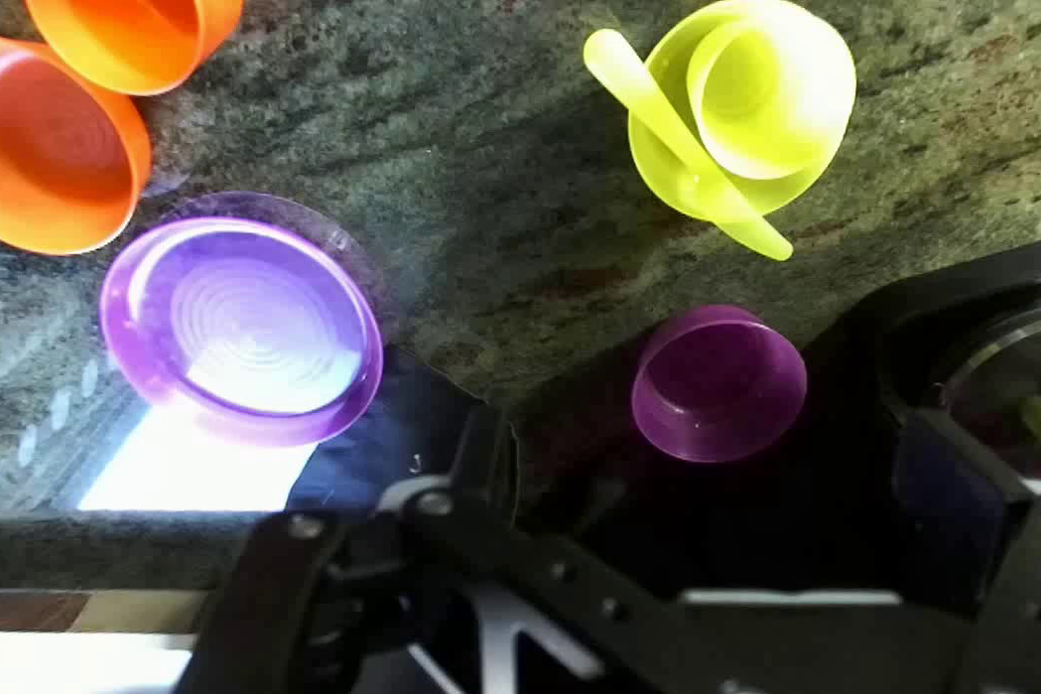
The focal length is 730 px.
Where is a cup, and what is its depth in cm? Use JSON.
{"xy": [35, 140], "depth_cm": 43.7}
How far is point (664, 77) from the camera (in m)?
0.39
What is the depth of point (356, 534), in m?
0.12
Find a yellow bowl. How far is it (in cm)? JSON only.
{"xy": [670, 180], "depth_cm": 41.4}
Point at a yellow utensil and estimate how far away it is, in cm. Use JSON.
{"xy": [612, 61], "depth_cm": 36.8}
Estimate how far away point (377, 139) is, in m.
0.45
